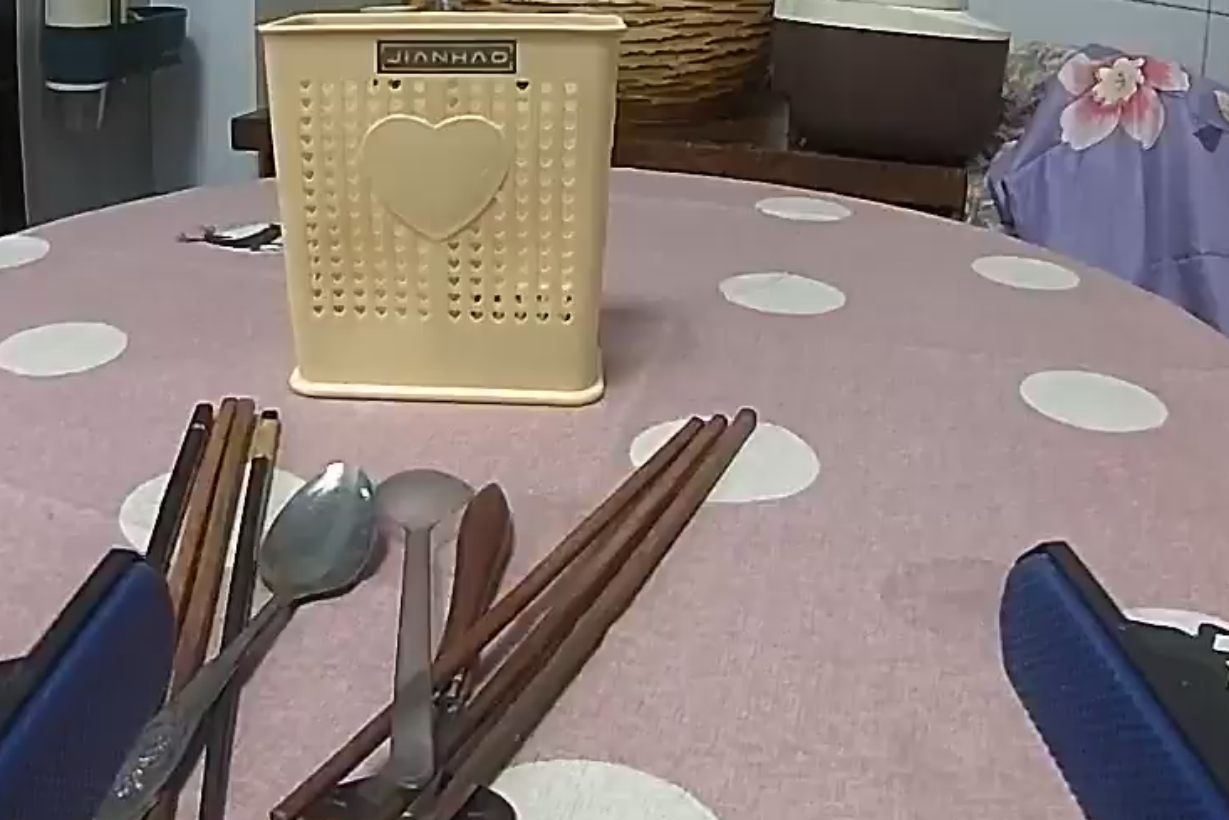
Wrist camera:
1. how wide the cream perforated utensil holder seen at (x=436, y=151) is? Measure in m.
0.130 m
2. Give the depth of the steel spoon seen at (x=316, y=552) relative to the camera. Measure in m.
0.298 m
